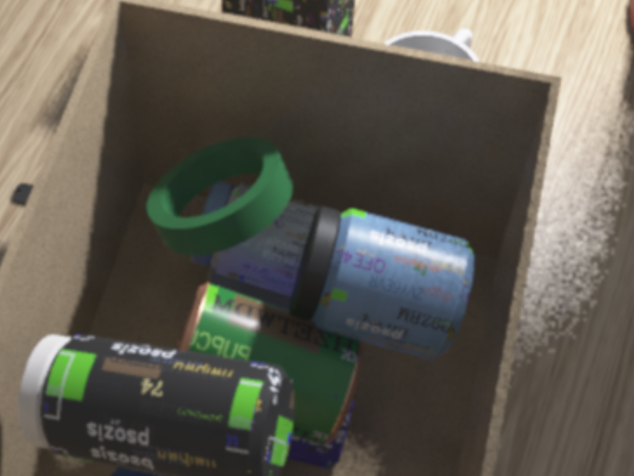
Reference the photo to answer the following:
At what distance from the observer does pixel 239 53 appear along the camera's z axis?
34.87 inches

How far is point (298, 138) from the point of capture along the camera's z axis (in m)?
0.952

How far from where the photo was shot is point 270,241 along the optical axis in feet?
2.972

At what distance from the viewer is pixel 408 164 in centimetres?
94.9

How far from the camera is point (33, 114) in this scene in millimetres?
1088

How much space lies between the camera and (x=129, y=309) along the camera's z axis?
3.244 feet

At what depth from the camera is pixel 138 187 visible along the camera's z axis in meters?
1.036
